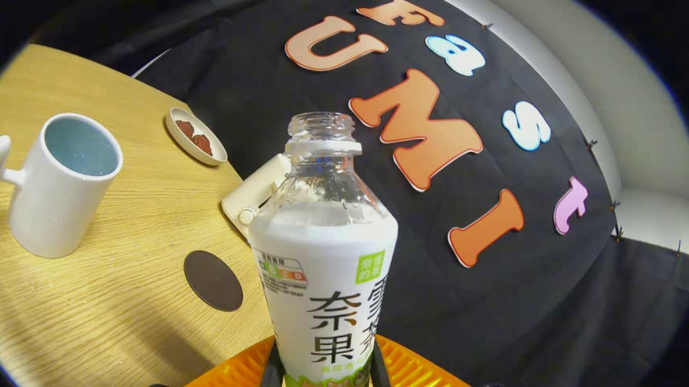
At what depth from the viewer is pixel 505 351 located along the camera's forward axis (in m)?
0.670

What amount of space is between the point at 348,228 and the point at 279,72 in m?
0.809

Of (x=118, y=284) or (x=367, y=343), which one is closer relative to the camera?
(x=367, y=343)

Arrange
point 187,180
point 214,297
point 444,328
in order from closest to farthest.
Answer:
point 214,297 → point 187,180 → point 444,328

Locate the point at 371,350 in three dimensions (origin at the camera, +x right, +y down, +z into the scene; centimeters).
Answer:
(1.4, 8.4, 10.2)

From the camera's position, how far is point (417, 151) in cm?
68.9

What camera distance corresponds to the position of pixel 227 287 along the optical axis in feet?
0.933

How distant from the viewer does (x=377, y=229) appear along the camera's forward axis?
8.1cm

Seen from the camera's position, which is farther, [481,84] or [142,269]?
[481,84]

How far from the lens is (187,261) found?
0.260m

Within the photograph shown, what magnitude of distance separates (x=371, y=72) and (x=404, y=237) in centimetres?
56.8

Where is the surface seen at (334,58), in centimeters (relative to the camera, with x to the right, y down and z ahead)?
(-2.2, -49.7, 71.8)

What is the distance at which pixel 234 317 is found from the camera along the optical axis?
0.822 feet

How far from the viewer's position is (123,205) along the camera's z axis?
0.765 ft

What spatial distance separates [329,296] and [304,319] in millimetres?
16

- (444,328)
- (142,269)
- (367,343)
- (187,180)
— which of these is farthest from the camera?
(444,328)

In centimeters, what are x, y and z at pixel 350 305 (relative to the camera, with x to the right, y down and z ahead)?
(0.3, 4.4, 8.2)

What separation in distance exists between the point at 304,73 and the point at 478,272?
2.859 ft

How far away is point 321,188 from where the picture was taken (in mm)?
88

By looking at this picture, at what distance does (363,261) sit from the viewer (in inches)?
3.12

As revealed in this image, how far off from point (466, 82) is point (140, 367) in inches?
40.76

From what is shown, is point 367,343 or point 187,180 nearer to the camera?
point 367,343

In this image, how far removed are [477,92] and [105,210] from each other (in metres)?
0.983
